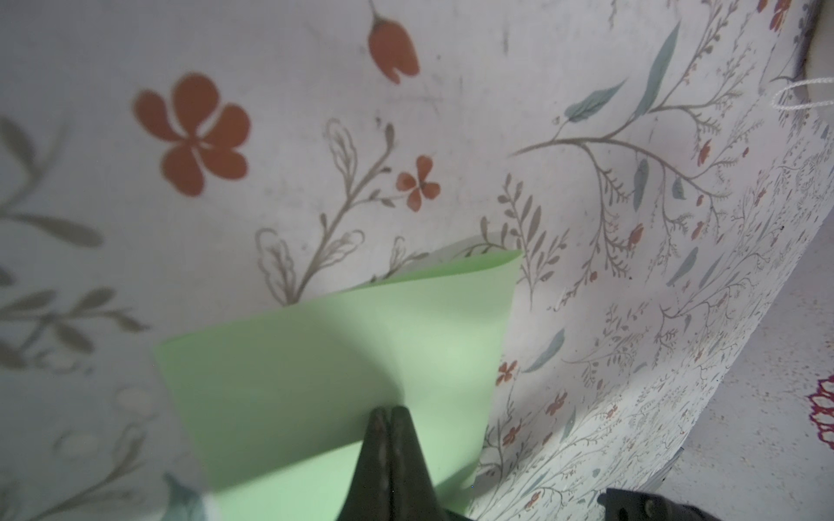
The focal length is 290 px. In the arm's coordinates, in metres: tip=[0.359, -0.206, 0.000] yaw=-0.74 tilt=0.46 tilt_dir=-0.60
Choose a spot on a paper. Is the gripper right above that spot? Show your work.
Paper: at (279, 380)
Where the gripper would land: (385, 416)
Error right in the picture ≈ -0.029 m
Error up in the picture ≈ 0.029 m
Picture right, in the arm's axes = (cos(yaw), sin(yaw)) = (cos(-0.74), sin(-0.74)) = (0.738, -0.674)
Picture up, in the arm's axes = (-sin(yaw), cos(yaw)) = (0.674, 0.738)
Move = error right × picture right + error up × picture up = -0.029 × (0.738, -0.674) + 0.029 × (0.674, 0.738) = (-0.002, 0.041) m
Target = tip + move = (0.359, -0.206) + (-0.002, 0.041) = (0.357, -0.165) m
Length of the move = √((-0.002)² + 0.041²) = 0.041 m
Lined up (within 0.02 m)? 0.041 ≥ 0.02, so no
